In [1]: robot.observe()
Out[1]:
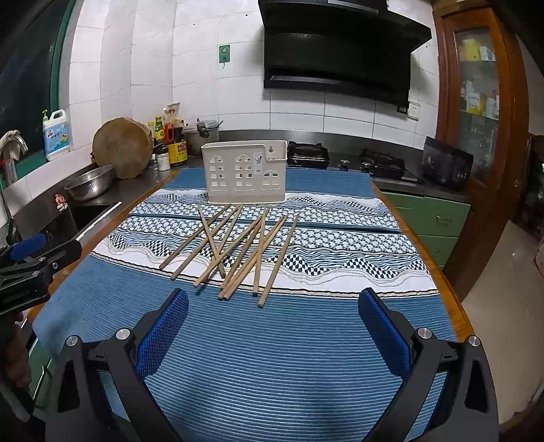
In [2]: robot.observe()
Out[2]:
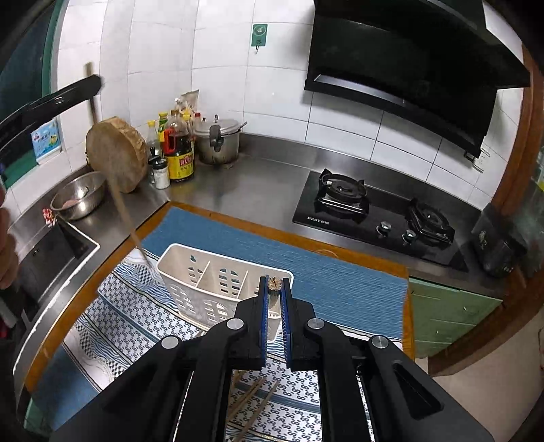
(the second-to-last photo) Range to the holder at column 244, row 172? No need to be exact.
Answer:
roughly 0.46 metres
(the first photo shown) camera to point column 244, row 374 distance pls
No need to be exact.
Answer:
roughly 0.18 metres
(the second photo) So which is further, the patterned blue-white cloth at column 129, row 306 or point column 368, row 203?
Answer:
point column 368, row 203
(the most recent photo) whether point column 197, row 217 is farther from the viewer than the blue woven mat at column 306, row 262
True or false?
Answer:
true
